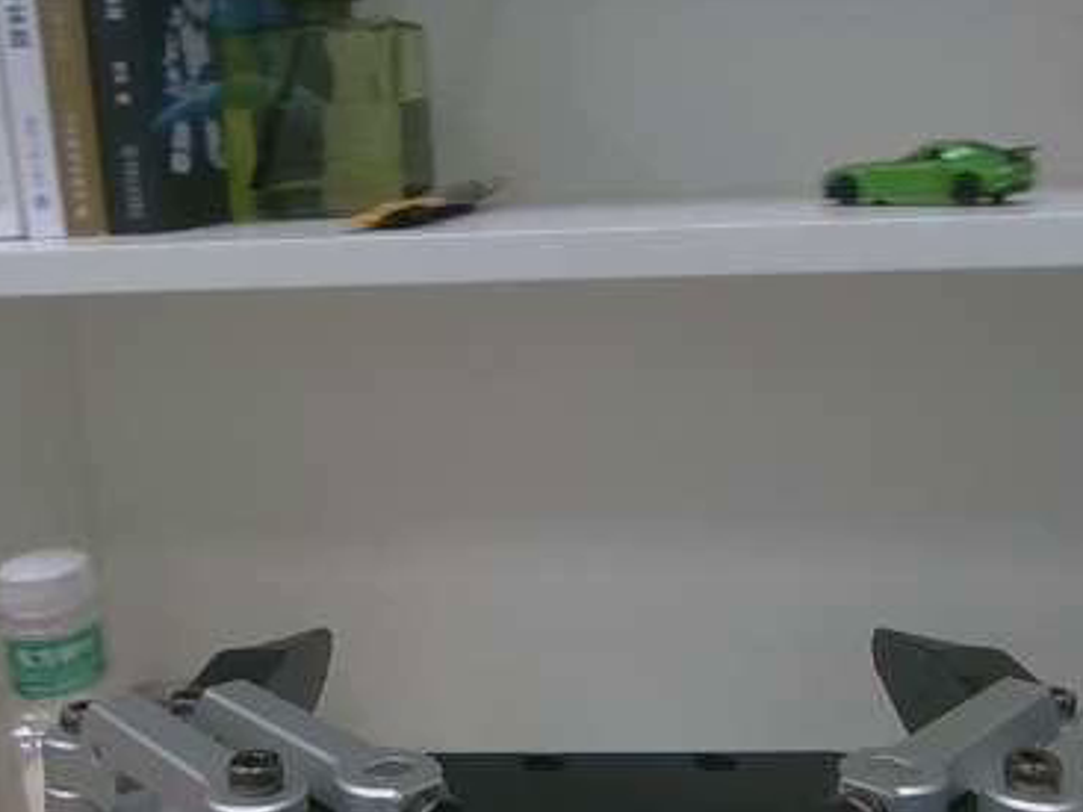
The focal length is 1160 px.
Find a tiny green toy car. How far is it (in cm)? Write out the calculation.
Position in the image: (942, 175)
Edge pixels: (830, 174), (1034, 174)
Apparent size = 1034 − 830 = 204 px
Physical size ≈ 7.7 cm
Depth = focal length × physical size / apparent size = 1160 × 7.7 / 204 = 43.8 cm
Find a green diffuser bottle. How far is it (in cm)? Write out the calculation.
Position in the image: (326, 90)
Edge pixels: (224, 94), (425, 83)
Apparent size = √((425 − 224)² + (94 − 83)²) = 201 px
Physical size ≈ 9.4 cm
Depth = focal length × physical size / apparent size = 1160 × 9.4 / 201 = 54.2 cm
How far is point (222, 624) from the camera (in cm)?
74.2
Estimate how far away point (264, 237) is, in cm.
45.5
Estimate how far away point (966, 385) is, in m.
0.643
